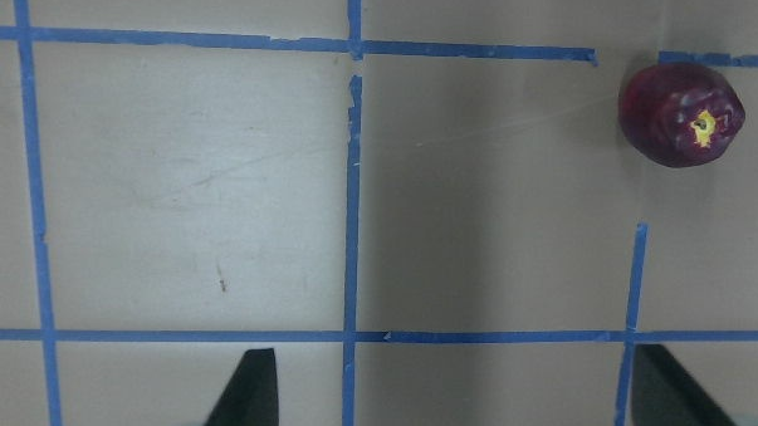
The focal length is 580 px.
Lining the jaws up with the dark maroon apple at column 680, row 109 requires a translation of 0.17 m right and 0.06 m up.
The axial distance from the jaws to the dark maroon apple at column 680, row 109 is 0.24 m.
